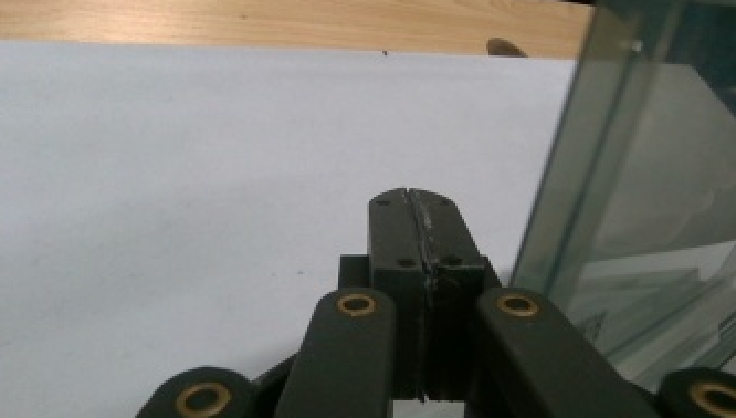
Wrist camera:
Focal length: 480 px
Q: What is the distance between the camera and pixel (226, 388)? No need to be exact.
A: About 6 cm
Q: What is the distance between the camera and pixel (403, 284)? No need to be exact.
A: About 8 cm
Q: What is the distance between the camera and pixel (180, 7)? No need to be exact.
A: About 23 cm
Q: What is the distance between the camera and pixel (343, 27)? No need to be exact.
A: About 29 cm
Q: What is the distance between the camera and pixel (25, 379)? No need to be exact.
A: About 11 cm
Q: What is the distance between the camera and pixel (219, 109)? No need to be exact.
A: About 18 cm
